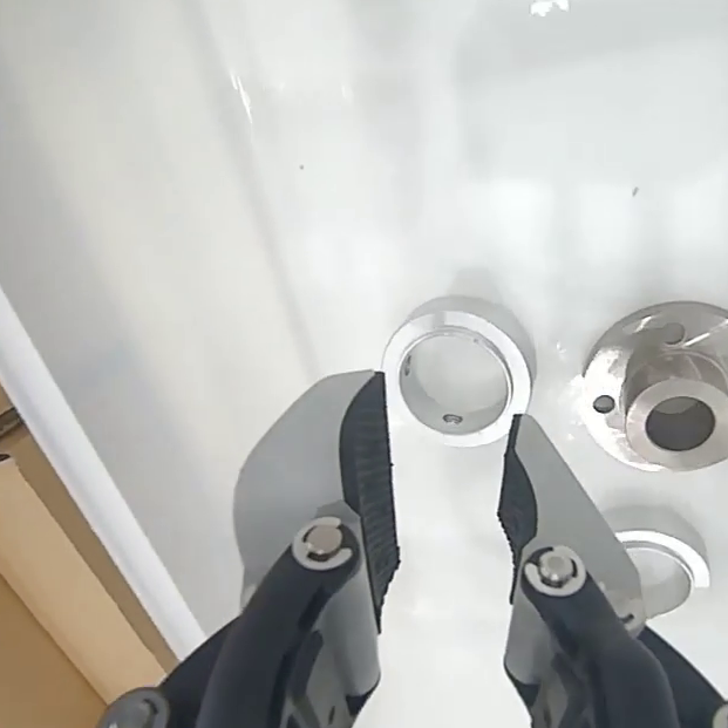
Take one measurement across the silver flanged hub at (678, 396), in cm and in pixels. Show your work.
Physical size ~ 4.8 cm
Endpoints: (675, 470), (682, 302)
Apparent size = sqrt((682 - 675)**2 + (470 - 302)**2) = 168 px
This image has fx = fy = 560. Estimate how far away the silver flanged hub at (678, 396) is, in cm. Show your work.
Distance = focal length * physical size / apparent size = 560 * 4.8 / 168 = 16.0 cm
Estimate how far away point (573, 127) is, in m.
0.145
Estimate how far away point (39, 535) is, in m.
0.318
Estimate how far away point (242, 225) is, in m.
0.183
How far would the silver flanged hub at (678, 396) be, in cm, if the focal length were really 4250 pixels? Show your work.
Distance = focal length * physical size / apparent size = 4250 * 4.8 / 168 = 121.4 cm
